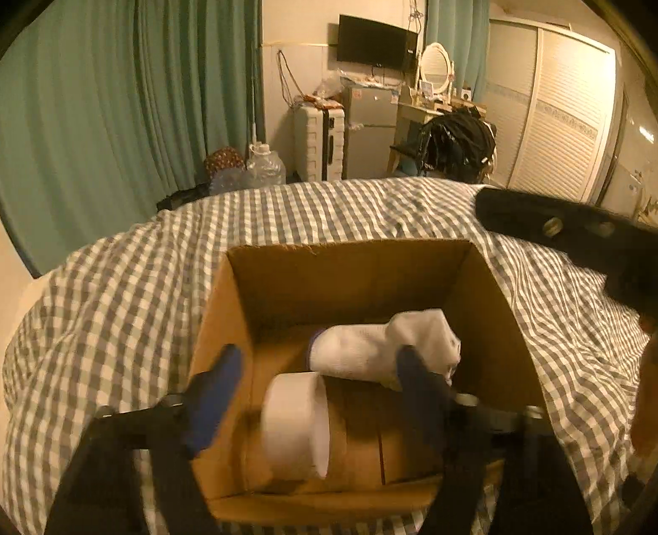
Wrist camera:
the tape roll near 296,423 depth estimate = 13 centimetres.
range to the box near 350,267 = 22 centimetres.
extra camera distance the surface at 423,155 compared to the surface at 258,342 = 95 centimetres.
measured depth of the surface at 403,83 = 182 centimetres.
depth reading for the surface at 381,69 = 170 centimetres.
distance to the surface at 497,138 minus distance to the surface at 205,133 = 31 centimetres.
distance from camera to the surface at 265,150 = 142 centimetres.
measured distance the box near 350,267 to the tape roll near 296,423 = 13 centimetres.
